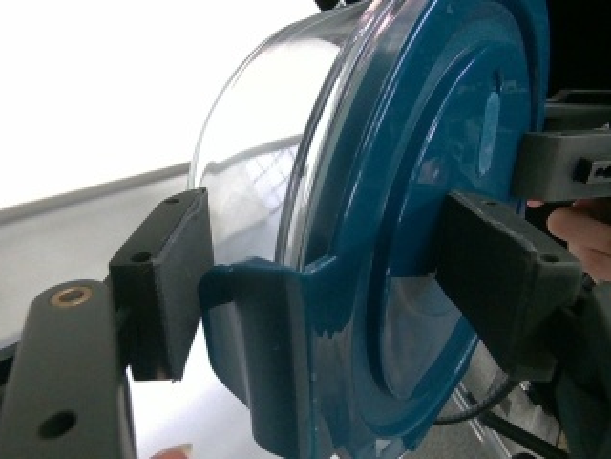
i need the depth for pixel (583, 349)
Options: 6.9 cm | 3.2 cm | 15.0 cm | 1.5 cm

6.9 cm

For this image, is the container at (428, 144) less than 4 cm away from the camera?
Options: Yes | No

No

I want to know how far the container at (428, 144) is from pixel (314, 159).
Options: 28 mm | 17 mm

28 mm

